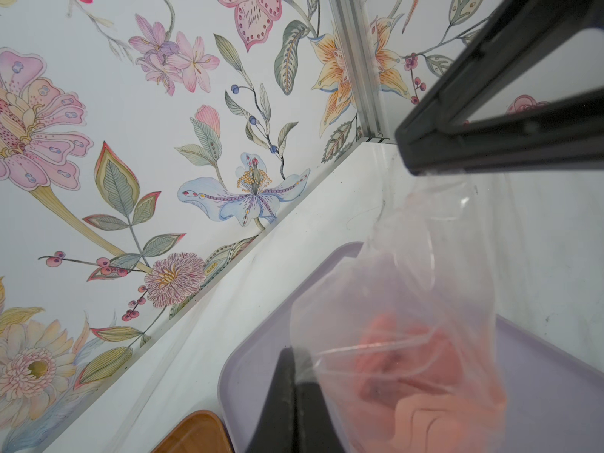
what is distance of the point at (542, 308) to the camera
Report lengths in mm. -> 209 millimetres
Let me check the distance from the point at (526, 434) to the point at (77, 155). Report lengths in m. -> 0.457 metres
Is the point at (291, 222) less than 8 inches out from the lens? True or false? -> false
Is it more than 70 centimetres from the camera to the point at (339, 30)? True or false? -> false
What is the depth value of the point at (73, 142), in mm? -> 276 millimetres
